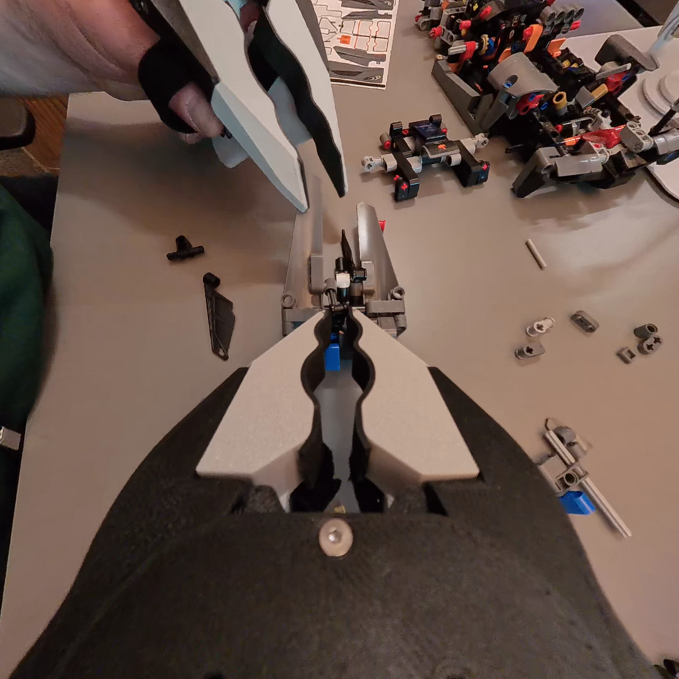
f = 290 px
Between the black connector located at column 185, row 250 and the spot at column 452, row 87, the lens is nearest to the black connector located at column 185, row 250.
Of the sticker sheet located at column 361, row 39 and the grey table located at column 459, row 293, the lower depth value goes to the grey table.
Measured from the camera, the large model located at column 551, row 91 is 193 millimeters away.
